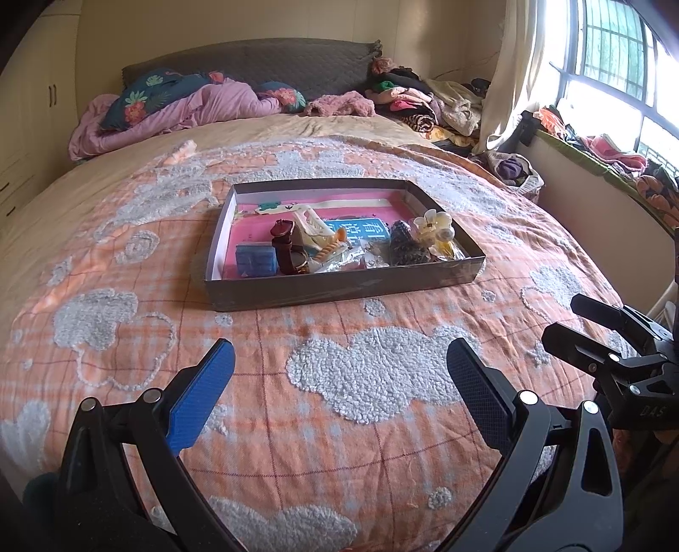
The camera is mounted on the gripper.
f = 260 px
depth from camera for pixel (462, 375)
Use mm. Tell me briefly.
It's roughly 92 mm from the lens.
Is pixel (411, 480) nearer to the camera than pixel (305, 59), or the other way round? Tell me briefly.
Should be pixel (411, 480).
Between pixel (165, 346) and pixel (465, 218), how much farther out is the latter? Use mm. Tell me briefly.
About 227 mm.
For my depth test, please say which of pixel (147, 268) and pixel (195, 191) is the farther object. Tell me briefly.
Pixel (195, 191) is more distant.
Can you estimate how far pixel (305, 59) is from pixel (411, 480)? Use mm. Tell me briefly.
Somewhere around 2251 mm.
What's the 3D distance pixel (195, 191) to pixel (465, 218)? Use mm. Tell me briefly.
Straight line: 495 mm.
